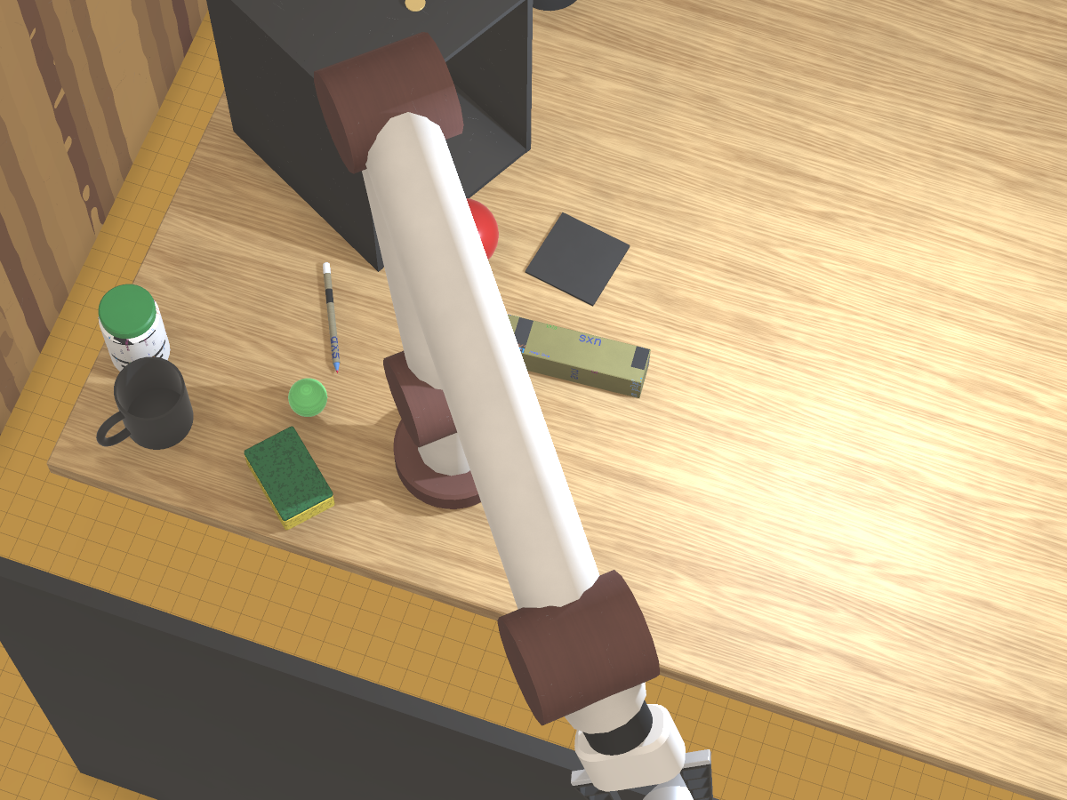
The box near column 581, row 356 appears at a camera distance of 2.59 meters.
The estimated distance from the tile near column 577, row 259 to point column 937, row 491 is 0.49 meters.
The camera is separated from the mug near column 149, row 405 by 2.60 meters.
The z-distance from the camera to the tile near column 577, row 259 is 2.69 meters.
In the comparison between point column 83, row 368 and point column 491, row 109, the closer to the camera is point column 491, row 109.
The z-distance from the camera to the sponge near column 289, row 477 is 2.54 meters.
